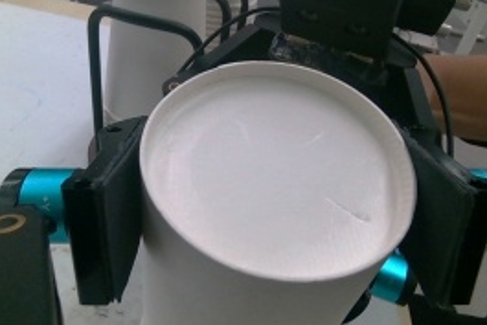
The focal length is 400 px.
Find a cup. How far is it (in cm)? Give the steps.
Pixel: (278, 177)
Edge pixels: (145, 211), (410, 213)
Size in the image = √((410 - 145)² + (213 - 211)²) = 265 px
True size ≈ 5.2 cm
Depth = focal length · true size / size in the image = 400 · 5.2 / 265 = 7.8 cm
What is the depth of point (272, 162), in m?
0.09
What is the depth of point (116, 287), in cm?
7.9
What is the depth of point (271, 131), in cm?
9.0
